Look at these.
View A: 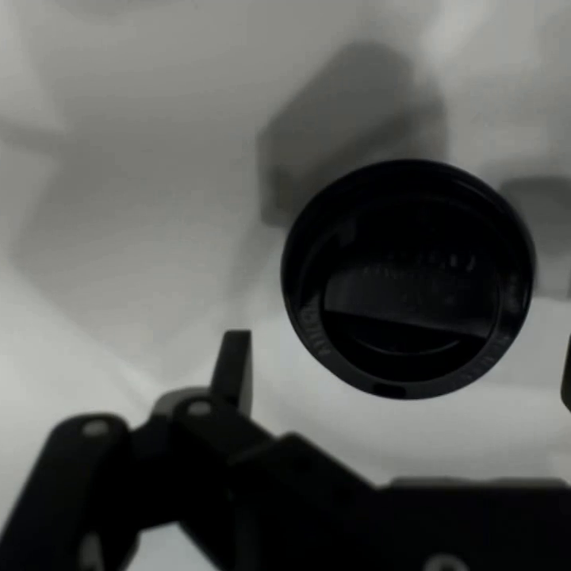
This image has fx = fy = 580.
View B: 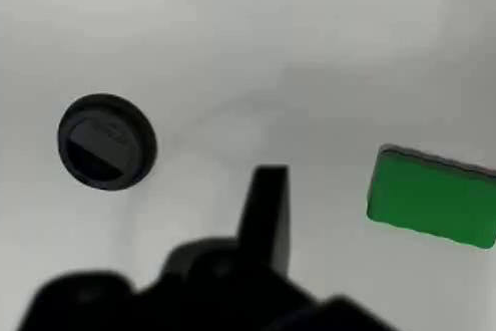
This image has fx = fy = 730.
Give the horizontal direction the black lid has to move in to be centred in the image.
right
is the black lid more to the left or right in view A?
right
